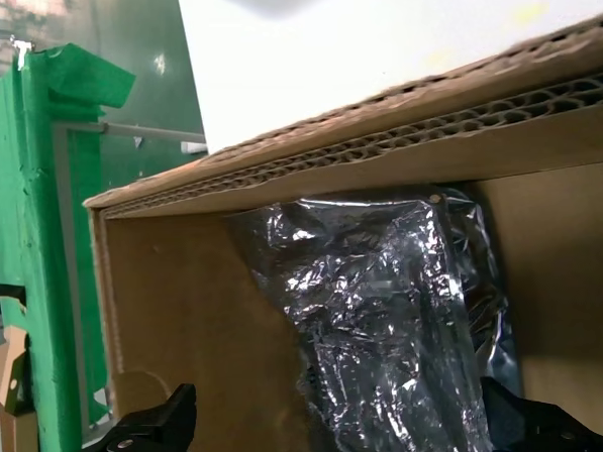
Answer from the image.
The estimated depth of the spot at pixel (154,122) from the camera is 2004 mm.
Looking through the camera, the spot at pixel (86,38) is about 2576 mm away.
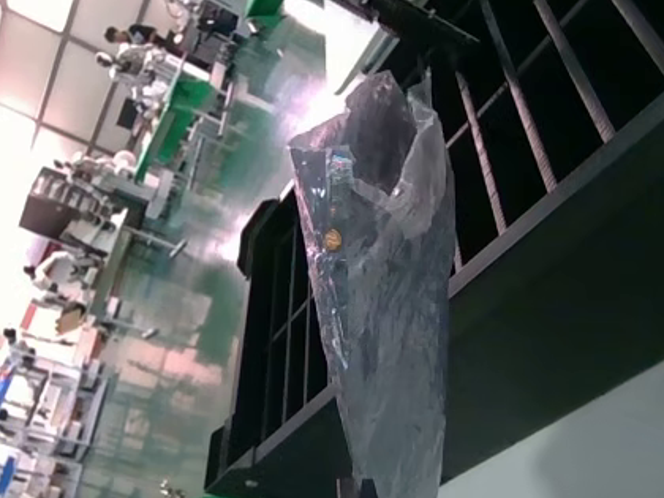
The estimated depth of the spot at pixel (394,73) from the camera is 593 mm.
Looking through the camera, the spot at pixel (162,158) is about 6827 mm away.
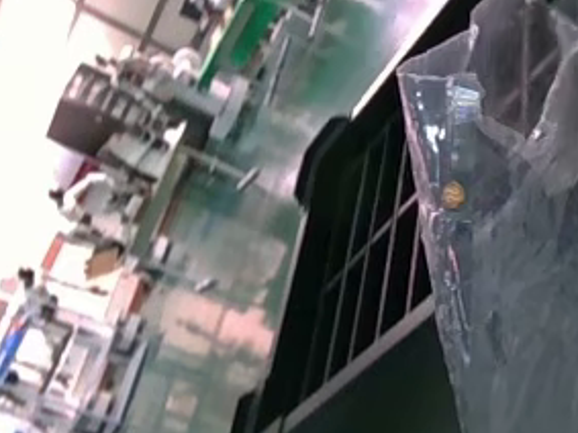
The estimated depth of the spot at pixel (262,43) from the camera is 7137 mm.
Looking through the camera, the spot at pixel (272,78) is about 7153 mm away.
